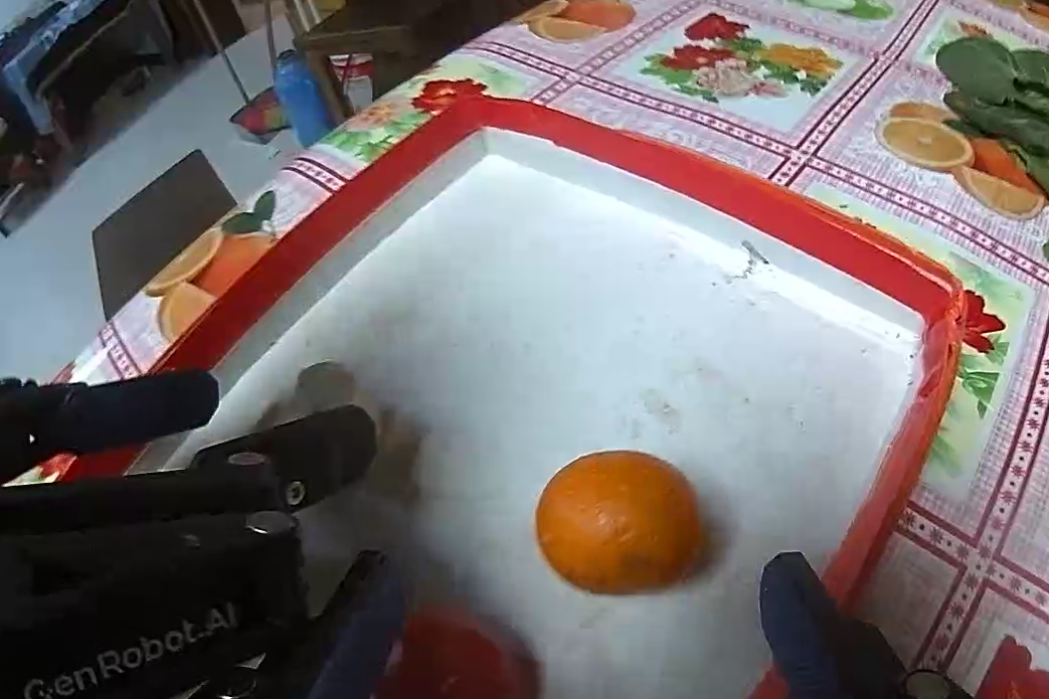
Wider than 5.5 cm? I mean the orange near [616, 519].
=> No.
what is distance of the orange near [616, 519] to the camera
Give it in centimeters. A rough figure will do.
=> Around 12 cm.
